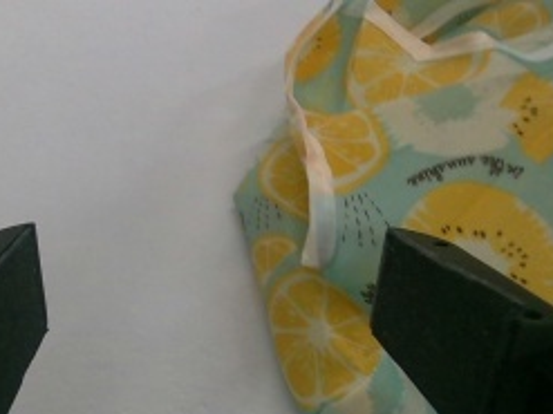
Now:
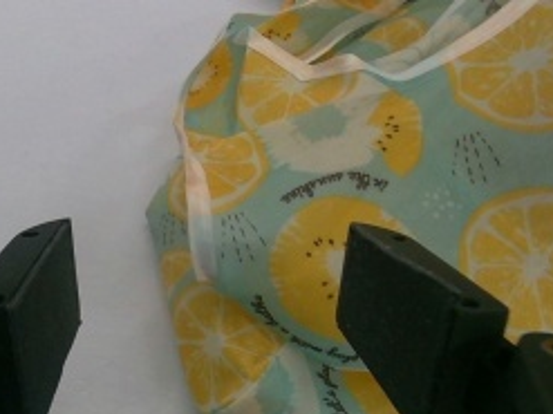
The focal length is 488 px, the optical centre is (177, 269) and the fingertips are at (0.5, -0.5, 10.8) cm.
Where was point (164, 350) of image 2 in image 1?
[256, 338]
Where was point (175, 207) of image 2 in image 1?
[269, 190]
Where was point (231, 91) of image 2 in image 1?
[339, 67]
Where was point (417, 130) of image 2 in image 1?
out of view
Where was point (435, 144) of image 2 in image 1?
out of view
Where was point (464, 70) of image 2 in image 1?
out of view
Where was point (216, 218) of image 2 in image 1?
[338, 198]
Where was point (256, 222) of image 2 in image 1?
[381, 205]
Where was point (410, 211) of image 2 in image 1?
[548, 201]
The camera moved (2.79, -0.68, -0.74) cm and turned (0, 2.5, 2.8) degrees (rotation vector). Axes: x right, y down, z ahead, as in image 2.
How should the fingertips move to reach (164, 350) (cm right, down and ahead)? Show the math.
In image 1: (256, 338)
Lens distortion: small
With the camera's turn undone = (256, 338) rotated by (0, -2.5, -2.8) degrees = (238, 334)
Parallax in x = 238 - 164 = 74 px
Pixels from centre = 238 - 177 = 61 px
Depth = (focal length * move right - pixels from centre * move ahead) / parallax = (488 * 2.79 - 61 * (-0.74)) / 74 = (1361.52 - (-45.14)) / 74 = 1406.66 / 74 = 19.0 cm
Right of the camera = (x - centre x) * depth / focal length = (164 - 177) * 19.0 / 488 = -0.5 cm
Down from the camera = (y - centre y) * depth / focal length = (350 - 269) * 19.0 / 488 = 3.2 cm
Offset = (right, down, depth) - fingertips = (-0.5, 3.2, 19.0) - (0.5, -0.5, 10.8) = (-1.0, 3.7, 8.2) cm
Between the fingers? no
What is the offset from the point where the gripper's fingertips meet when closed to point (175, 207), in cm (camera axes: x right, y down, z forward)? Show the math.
In image 1: (269, 190)
Lens distortion: small
With the camera's turn undone = (269, 190) rotated by (0, -2.5, -2.8) degrees = (243, 187)
Parallax in x = 243 - 175 = 68 px
Pixels from centre = 243 - 177 = 66 px
Depth = (focal length * move right - pixels from centre * move ahead) / parallax = (488 * 2.79 - 66 * (-0.74)) / 68 = (1361.52 - (-48.84)) / 68 = 1410.36 / 68 = 20.7 cm
Right of the camera = (x - centre x) * depth / focal length = (175 - 177) * 20.7 / 488 = -0.1 cm
Down from the camera = (y - centre y) * depth / focal length = (207 - 269) * 20.7 / 488 = -2.6 cm
Offset = (right, down, depth) - fingertips = (-0.1, -2.6, 20.7) - (0.5, -0.5, 10.8) = (-0.6, -2.1, 9.9) cm
Between the fingers? no
